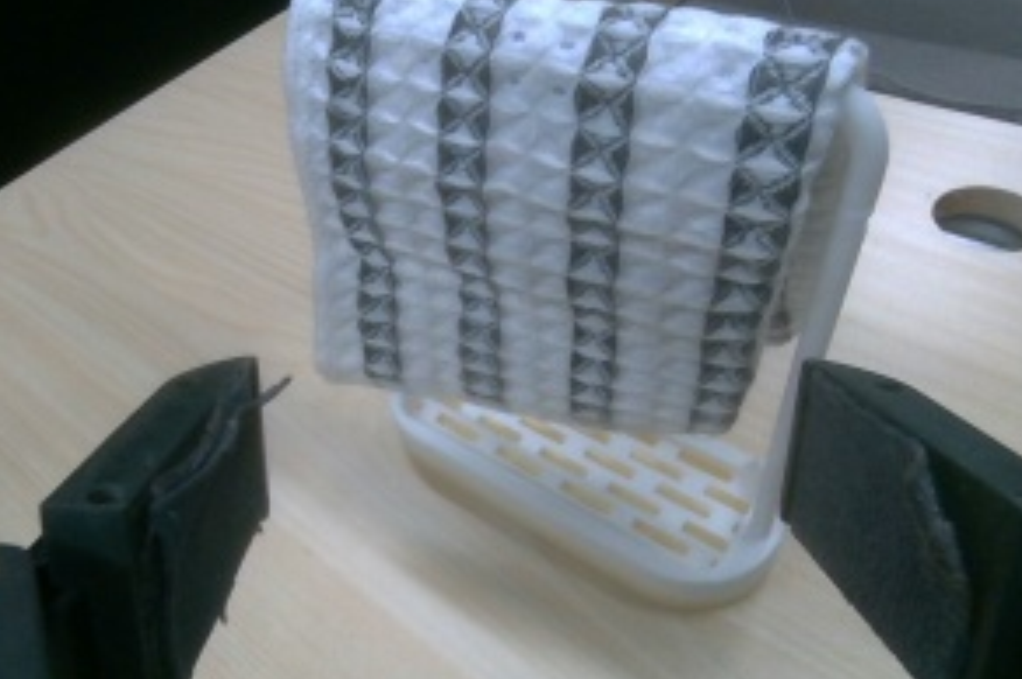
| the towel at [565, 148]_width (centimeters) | 13.6 |
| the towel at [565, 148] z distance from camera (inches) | 6.8 |
